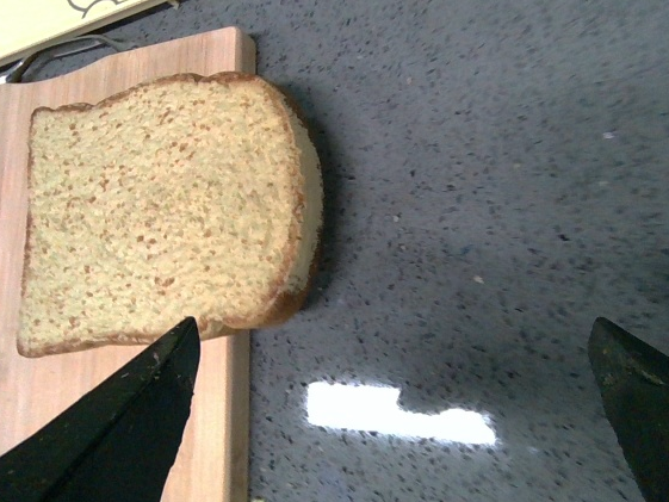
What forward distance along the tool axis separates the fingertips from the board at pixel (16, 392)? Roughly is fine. About 8 cm.
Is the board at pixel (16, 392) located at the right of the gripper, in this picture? No.
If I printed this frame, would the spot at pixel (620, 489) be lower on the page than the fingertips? Yes.
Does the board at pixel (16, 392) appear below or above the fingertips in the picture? Below.
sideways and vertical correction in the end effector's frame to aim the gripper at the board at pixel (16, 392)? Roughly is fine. Left 16 cm, down 11 cm.
